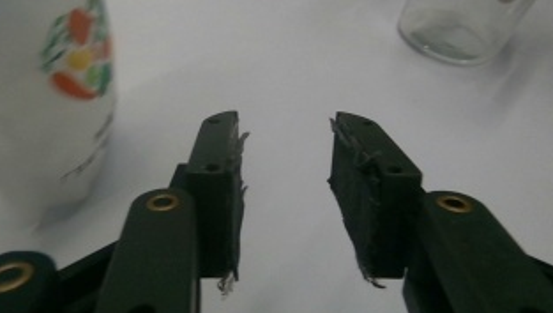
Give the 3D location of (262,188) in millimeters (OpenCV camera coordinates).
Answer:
(-7, 16, 193)

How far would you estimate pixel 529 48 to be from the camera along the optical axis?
0.32m

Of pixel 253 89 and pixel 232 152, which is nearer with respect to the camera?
pixel 232 152

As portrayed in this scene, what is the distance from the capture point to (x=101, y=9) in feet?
0.48

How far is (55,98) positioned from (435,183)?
0.19 meters

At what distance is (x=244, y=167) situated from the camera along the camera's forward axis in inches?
7.87

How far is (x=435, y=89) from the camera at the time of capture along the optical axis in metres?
0.27

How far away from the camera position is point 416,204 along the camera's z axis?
0.269 feet

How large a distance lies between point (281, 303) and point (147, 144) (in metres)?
0.10

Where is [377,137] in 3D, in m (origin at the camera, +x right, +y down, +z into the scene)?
(0.025, -0.005, 0.096)

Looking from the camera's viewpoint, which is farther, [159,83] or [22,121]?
[159,83]

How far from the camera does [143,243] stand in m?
0.07

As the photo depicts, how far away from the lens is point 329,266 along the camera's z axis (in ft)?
0.56

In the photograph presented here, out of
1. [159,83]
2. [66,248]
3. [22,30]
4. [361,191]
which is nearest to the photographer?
[361,191]

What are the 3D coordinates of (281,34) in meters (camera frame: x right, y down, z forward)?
(0.004, -0.090, 0.283)

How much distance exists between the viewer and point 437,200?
78 millimetres

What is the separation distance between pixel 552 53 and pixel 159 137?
32.2 cm

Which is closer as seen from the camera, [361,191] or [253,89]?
[361,191]

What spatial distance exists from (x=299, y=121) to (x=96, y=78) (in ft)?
0.38

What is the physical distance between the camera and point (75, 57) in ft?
0.44

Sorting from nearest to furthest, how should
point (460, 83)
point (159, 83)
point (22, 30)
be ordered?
point (22, 30) → point (159, 83) → point (460, 83)

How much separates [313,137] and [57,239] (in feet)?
0.45

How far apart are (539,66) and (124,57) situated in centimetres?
31.2
